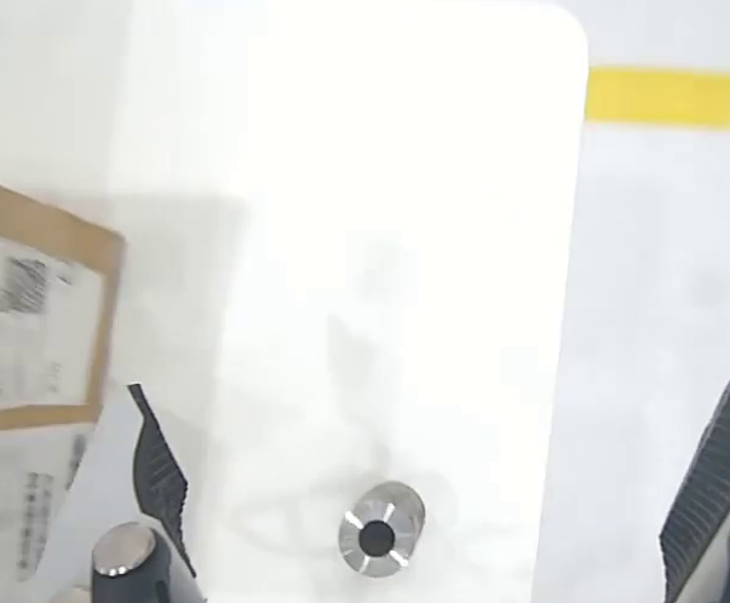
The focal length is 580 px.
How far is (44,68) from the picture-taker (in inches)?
15.80

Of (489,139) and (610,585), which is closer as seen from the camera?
(489,139)

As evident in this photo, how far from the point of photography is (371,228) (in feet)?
1.15

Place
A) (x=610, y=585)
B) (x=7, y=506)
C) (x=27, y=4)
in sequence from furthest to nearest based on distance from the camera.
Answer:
(x=610, y=585)
(x=27, y=4)
(x=7, y=506)

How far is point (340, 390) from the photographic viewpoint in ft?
1.13

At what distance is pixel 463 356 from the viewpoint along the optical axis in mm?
333

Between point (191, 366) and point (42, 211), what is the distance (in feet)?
0.37

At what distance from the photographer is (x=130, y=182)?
1.256 feet

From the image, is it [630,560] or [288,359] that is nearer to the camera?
[288,359]

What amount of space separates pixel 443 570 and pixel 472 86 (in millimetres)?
280

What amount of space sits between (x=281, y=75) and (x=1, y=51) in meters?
0.18

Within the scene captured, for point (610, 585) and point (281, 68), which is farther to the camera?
point (610, 585)

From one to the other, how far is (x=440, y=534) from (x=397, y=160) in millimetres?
216

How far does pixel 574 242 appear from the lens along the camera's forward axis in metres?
0.84

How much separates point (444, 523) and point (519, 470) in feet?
0.17

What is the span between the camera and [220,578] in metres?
0.35

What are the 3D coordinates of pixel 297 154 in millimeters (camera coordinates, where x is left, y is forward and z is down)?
(42, 364, -81)

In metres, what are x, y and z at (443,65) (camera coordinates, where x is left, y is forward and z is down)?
(-0.044, 0.352, -0.135)

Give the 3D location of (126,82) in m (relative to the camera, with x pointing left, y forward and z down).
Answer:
(0.146, 0.390, -0.129)

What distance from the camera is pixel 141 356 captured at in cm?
37.0

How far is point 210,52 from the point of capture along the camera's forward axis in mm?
381

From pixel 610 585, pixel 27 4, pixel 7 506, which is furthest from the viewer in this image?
pixel 610 585

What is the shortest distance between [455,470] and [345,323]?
10.5 cm
